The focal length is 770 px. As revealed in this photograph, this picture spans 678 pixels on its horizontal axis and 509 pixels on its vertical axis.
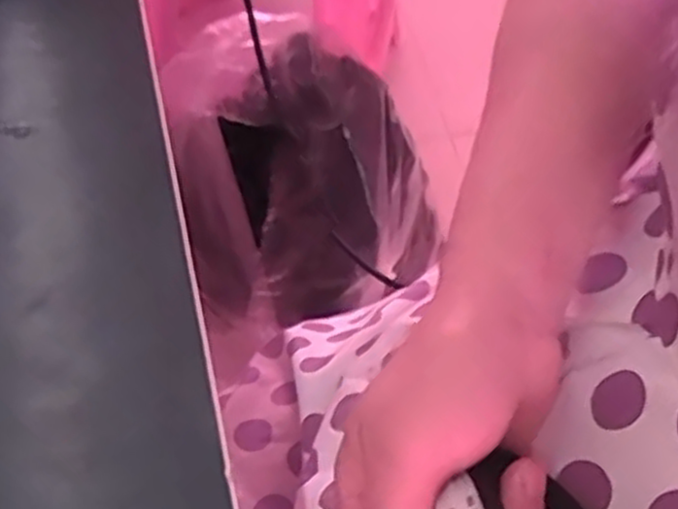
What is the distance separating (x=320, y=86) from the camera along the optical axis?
106.4cm

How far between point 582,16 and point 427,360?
0.145m

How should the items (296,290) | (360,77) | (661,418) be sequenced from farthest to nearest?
(360,77), (296,290), (661,418)

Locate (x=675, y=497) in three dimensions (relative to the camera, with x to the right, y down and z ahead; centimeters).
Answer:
(11.3, 8.3, 25.8)

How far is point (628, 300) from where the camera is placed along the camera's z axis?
0.985ft

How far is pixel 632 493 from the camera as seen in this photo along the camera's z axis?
10.37 inches

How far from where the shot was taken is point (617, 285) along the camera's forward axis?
307 millimetres

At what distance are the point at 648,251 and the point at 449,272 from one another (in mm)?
95

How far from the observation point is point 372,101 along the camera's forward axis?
1045 millimetres

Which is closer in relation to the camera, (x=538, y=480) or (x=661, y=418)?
(x=538, y=480)

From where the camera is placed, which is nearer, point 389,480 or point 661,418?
point 389,480

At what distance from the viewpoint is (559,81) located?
0.292 m

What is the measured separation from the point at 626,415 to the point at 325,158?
773 mm

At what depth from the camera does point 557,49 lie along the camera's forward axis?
11.65 inches

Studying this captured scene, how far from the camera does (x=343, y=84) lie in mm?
1054

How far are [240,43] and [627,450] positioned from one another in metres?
0.877

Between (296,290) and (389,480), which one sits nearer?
(389,480)

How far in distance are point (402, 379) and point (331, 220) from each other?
77.2 centimetres

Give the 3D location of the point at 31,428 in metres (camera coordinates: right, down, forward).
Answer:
(-0.206, 0.117, 0.492)

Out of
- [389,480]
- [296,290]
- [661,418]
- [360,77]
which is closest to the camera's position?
[389,480]

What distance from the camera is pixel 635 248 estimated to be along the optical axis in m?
0.315

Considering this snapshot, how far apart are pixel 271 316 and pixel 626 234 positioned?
2.115ft

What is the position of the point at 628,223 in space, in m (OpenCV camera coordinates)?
(0.117, -0.010, 0.326)
